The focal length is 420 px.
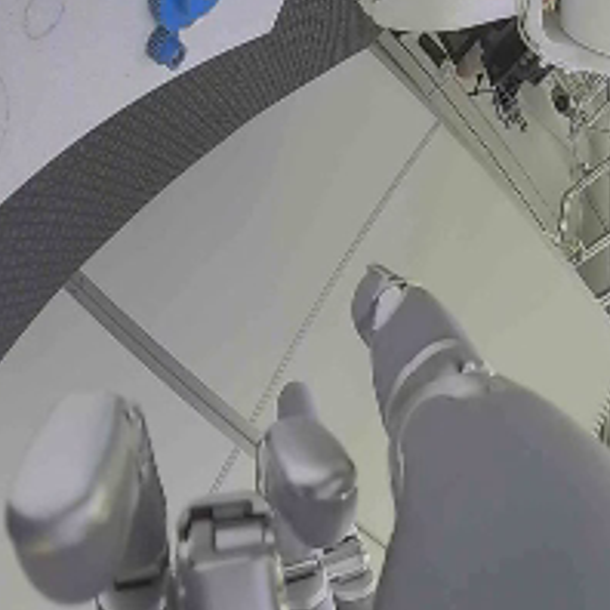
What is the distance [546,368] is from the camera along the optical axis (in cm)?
122.4

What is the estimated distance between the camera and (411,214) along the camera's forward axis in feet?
4.063

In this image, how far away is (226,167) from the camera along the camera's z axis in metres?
1.120

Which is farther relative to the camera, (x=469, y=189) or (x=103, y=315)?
(x=469, y=189)

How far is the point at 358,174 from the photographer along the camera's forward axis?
122.7cm

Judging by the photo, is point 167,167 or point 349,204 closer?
point 167,167

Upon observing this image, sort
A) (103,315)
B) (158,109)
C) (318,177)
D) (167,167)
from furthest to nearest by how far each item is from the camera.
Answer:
(318,177) > (103,315) > (167,167) > (158,109)

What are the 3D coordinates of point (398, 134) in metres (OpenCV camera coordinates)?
(0.265, -0.428, 1.262)

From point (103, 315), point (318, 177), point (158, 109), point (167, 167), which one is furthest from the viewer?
point (318, 177)

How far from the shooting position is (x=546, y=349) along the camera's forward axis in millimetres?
1229

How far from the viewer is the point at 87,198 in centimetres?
33.0

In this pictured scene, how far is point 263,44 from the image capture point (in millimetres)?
421

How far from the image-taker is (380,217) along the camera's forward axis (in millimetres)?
1222

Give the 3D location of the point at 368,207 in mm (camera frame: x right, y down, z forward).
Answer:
(174, -228, 1223)

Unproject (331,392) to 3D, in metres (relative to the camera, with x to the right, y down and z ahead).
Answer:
(0.069, 0.190, 1.134)

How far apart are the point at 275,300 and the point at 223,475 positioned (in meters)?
0.378

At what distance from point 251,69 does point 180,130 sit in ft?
0.310

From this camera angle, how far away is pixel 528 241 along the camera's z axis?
4.108ft

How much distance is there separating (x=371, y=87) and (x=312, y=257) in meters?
0.466

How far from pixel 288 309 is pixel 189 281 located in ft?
0.848

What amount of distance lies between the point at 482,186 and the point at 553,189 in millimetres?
1816

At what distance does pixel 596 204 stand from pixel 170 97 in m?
3.247

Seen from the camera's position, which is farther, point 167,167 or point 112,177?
point 167,167
